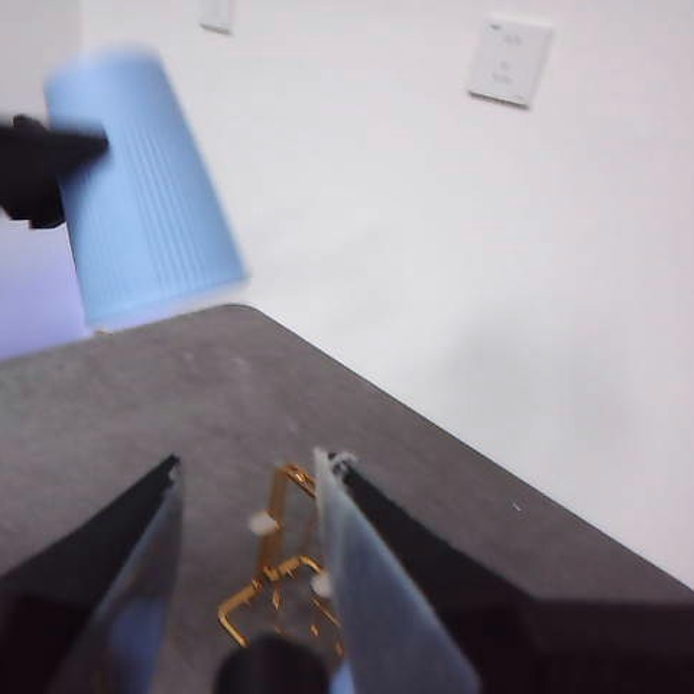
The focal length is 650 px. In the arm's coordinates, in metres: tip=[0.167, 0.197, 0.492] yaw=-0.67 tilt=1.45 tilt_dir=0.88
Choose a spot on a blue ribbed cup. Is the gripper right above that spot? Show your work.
Blue ribbed cup: pixel (153, 246)
Spot straight below the gripper: (216, 670)
Error right in the image ≈ -0.041 m
Error up in the image ≈ 0.142 m
Image right, in the arm's axes = (cos(yaw), sin(yaw)) = (cos(-0.67), sin(-0.67)) = (0.784, -0.621)
Image up, in the arm's axes = (-sin(yaw), cos(yaw)) = (0.621, 0.784)
Move = error right × image right + error up × image up = -0.041 × (0.784, -0.621) + 0.142 × (0.621, 0.784) = (0.056, 0.137) m
Goal = tip + move = (0.167, 0.197) + (0.056, 0.137) = (0.223, 0.334) m
Distance to move = √(0.056² + 0.137²) = 0.148 m
Lined up (within 0.02 m)? 0.148 ≥ 0.02, so no
